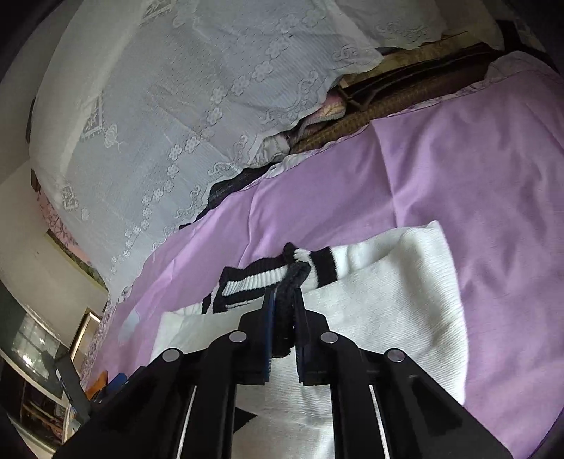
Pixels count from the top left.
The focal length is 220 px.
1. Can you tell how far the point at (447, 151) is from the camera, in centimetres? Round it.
About 17 centimetres
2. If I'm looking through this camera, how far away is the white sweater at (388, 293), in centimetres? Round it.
About 14 centimetres
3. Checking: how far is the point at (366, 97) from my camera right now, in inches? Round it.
About 14 inches
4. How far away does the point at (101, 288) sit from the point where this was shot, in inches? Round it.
About 49 inches
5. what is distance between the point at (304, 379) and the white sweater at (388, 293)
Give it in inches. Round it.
About 4 inches
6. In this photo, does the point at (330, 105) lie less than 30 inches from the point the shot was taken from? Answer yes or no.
Yes
